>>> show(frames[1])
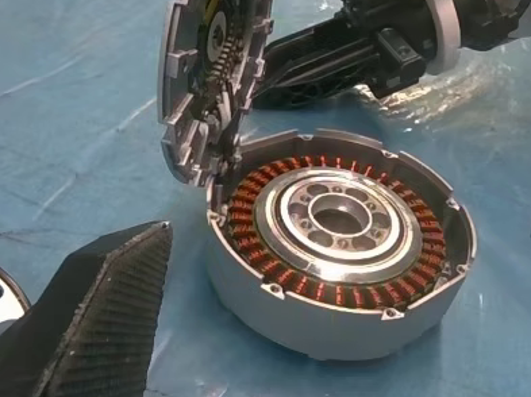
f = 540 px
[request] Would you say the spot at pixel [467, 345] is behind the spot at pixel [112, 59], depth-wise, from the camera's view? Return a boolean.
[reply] false
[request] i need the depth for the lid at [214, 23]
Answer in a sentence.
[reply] The lid at [214, 23] sits about 0.158 m away.
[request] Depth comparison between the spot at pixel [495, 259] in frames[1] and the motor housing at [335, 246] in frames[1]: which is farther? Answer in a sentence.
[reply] The spot at pixel [495, 259] in frames[1], it's more distant.
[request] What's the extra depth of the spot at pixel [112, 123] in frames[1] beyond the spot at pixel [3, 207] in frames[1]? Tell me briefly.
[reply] Something like 0.053 m.
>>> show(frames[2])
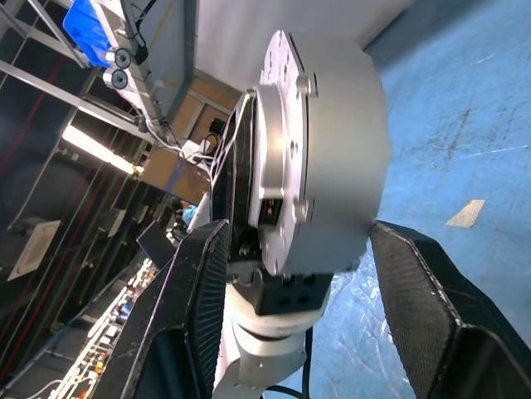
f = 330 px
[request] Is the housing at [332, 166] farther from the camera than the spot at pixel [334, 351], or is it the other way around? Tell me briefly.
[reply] Farther: the spot at pixel [334, 351]
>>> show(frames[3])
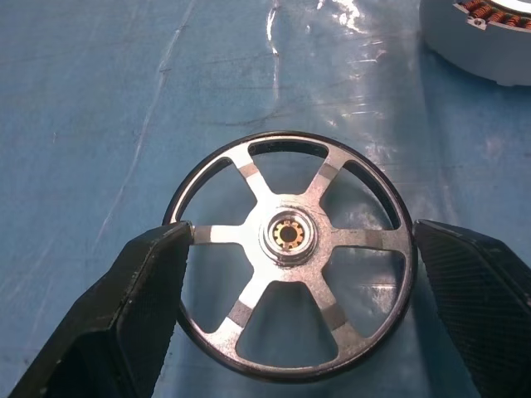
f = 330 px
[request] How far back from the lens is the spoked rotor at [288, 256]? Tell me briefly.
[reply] 0.096 m from the camera.
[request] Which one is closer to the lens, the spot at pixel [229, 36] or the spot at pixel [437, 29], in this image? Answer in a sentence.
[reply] The spot at pixel [437, 29] is closest.
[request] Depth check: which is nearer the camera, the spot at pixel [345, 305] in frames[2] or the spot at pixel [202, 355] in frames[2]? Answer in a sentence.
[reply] It looks like the spot at pixel [202, 355] in frames[2] is nearer.
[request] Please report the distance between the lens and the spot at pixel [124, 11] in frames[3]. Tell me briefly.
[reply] Looks like 0.232 m.
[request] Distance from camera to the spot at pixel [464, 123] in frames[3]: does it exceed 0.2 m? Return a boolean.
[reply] false
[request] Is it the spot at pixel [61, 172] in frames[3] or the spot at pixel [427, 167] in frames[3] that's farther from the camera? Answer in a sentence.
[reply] I'd go with the spot at pixel [61, 172] in frames[3].
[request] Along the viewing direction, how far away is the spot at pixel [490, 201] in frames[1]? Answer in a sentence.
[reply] It's roughly 0.252 m from the lens.
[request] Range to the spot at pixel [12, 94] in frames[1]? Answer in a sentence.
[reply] The spot at pixel [12, 94] in frames[1] sits about 0.264 m away.
